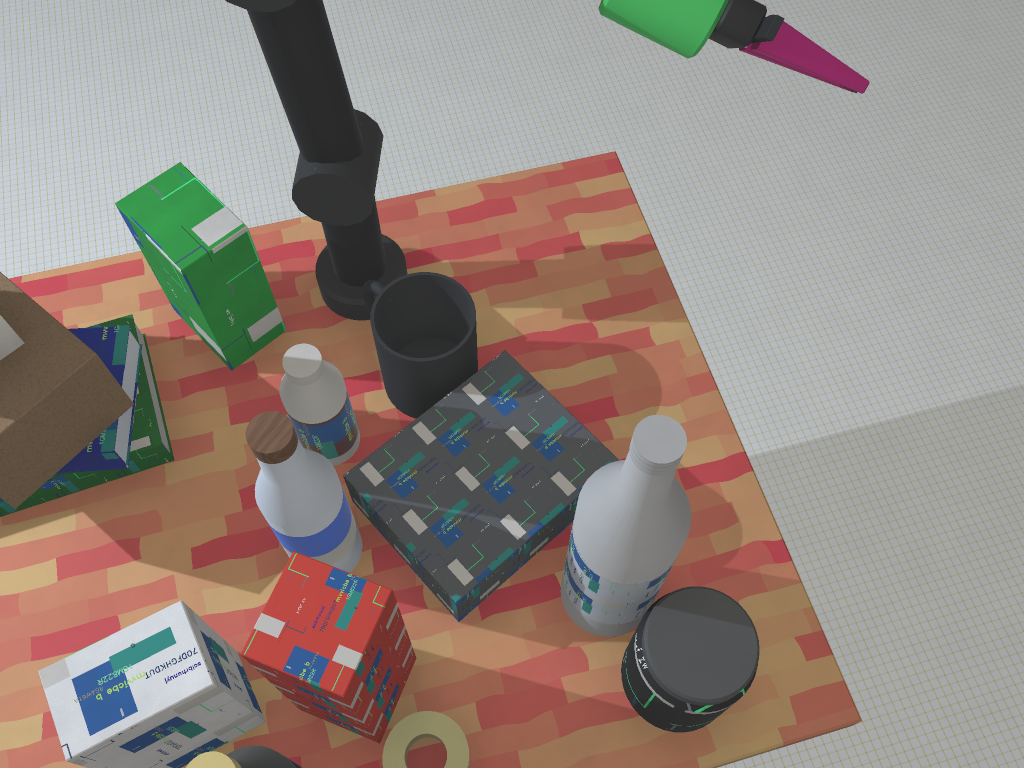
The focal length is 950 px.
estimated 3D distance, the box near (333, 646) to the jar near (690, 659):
245mm.
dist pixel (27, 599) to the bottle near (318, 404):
297mm.
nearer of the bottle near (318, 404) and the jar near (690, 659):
The jar.
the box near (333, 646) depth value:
574mm.
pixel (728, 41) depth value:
655mm.
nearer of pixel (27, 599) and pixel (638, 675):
Pixel (638, 675).
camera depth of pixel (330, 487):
676mm.
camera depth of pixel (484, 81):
2008mm.
